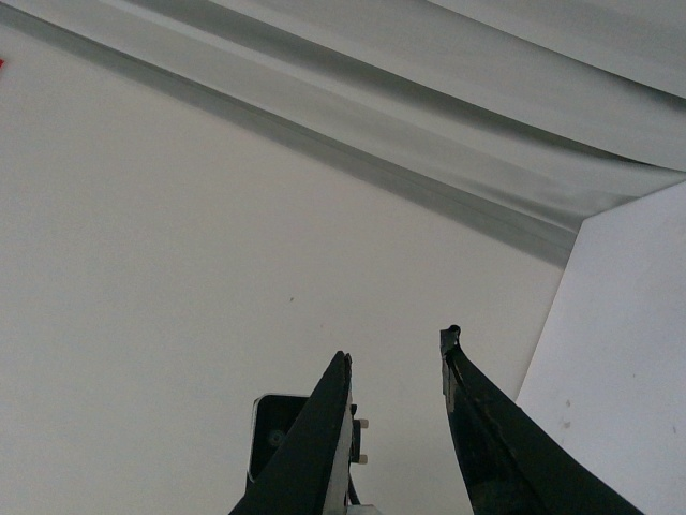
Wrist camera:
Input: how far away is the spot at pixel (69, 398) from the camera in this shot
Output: about 69.6 centimeters
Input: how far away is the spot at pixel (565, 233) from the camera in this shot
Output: about 73.0 centimeters
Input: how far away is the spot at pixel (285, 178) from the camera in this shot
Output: about 72.9 centimeters
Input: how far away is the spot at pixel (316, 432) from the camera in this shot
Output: about 7.2 centimeters
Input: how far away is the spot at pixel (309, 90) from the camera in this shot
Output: about 59.0 centimeters
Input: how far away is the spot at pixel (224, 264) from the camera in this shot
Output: about 71.8 centimeters
